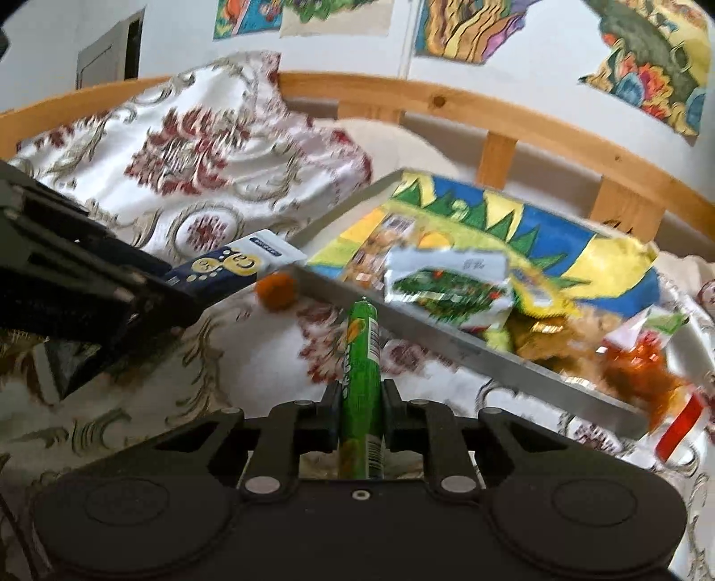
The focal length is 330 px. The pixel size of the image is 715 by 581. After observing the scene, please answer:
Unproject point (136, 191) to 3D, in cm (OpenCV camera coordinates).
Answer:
(-27.8, -14.5, 32.7)

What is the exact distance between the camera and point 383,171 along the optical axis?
468 millimetres

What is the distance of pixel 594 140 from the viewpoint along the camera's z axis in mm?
343

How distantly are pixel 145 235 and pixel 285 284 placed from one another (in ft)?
0.471

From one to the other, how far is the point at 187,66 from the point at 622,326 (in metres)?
1.103

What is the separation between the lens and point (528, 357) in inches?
8.10

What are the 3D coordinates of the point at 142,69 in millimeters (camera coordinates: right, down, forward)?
(-773, -843, 756)

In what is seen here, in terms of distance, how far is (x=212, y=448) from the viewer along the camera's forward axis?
0.066 metres

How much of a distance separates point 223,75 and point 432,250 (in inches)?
17.49

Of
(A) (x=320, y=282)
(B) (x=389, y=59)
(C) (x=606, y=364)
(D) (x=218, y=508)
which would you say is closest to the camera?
(D) (x=218, y=508)

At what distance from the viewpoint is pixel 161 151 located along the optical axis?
35.6 centimetres

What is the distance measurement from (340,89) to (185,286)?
19.84 inches

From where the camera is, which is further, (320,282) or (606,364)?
(320,282)

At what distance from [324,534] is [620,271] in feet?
1.344

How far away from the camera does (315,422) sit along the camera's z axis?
9.4cm

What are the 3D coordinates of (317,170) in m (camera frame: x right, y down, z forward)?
(-0.058, -0.182, 0.413)

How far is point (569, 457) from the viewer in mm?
58

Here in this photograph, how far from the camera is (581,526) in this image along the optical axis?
0.037 m

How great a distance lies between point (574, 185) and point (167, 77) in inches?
28.29

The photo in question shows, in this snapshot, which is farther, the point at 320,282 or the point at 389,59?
the point at 389,59

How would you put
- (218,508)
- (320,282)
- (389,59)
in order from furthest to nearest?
(389,59) > (320,282) > (218,508)

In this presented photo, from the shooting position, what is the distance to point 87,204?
0.277 m

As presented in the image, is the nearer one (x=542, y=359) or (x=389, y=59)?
(x=542, y=359)
